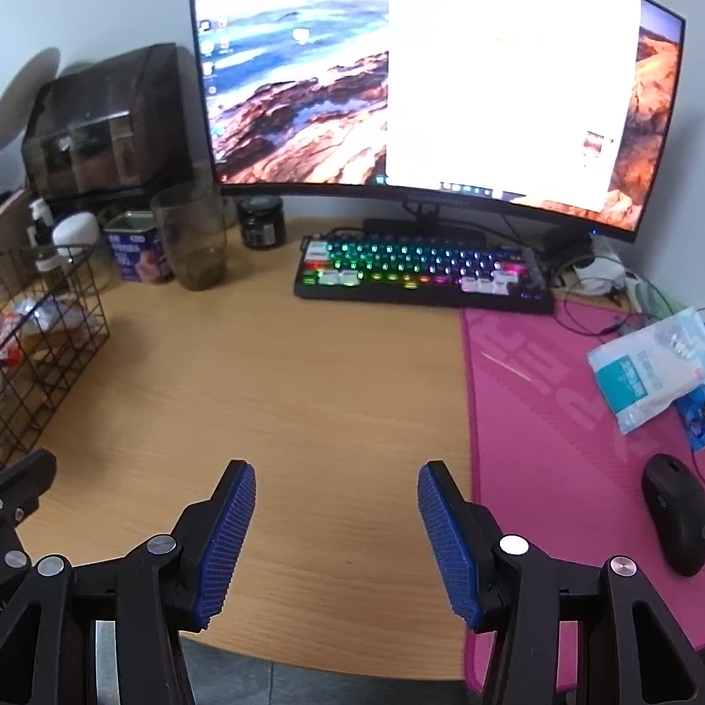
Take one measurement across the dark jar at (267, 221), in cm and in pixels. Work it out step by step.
Actual span ≈ 6.4 cm
Edge pixels: (239, 225), (285, 220)
Apparent span = √((285 − 239)² + (225 − 220)²) = 46 px
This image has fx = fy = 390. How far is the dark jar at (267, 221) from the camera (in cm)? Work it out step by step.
Depth = focal length × actual span ÷ apparent span = 390 × 6.4 ÷ 46 = 54.3 cm
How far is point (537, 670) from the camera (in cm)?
4.0
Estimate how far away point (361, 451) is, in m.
0.31
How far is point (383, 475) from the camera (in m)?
0.29
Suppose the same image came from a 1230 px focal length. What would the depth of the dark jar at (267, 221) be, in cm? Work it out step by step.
Depth = focal length × actual span ÷ apparent span = 1230 × 6.4 ÷ 46 = 171.1 cm
